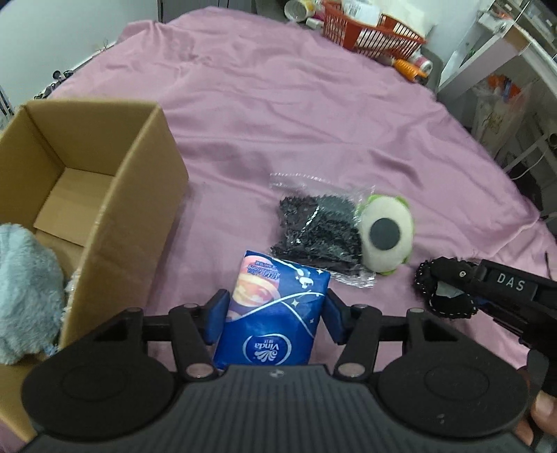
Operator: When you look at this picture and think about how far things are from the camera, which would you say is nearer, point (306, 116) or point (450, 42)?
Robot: point (306, 116)
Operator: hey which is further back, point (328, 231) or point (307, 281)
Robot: point (328, 231)
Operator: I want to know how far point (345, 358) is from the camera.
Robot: 65mm
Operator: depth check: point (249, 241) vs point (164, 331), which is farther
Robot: point (249, 241)
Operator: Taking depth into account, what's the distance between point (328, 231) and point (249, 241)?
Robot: 59mm
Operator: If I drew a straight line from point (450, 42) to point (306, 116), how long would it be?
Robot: 728mm
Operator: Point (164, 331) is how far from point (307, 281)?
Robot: 73mm
